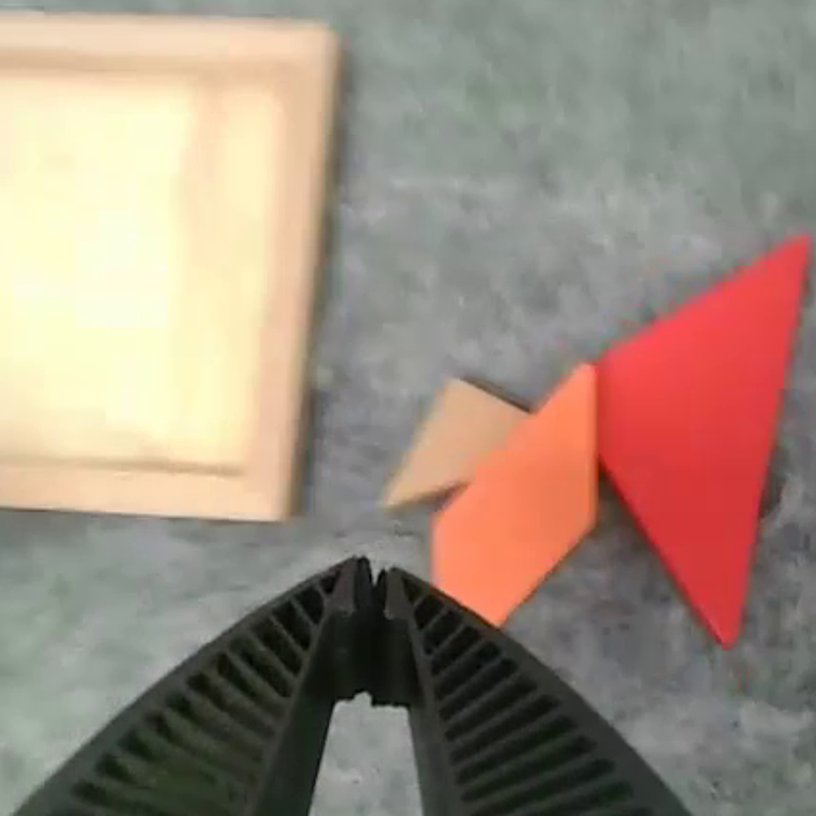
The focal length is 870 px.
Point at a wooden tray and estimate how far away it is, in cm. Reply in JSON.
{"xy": [64, 278], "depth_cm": 21.7}
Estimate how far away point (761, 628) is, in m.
0.192
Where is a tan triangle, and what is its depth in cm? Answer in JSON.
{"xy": [466, 422], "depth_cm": 19.8}
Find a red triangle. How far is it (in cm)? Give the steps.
Position in the image: (689, 391)
Edge pixels: (598, 409), (772, 442)
Size in the image = √((772 - 598)² + (442 - 409)²) = 177 px
Real size ≈ 3.9 cm
Depth = focal length × real size / size in the image = 870 × 3.9 / 177 = 19.2 cm
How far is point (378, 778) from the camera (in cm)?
19.3
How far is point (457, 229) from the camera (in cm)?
21.4
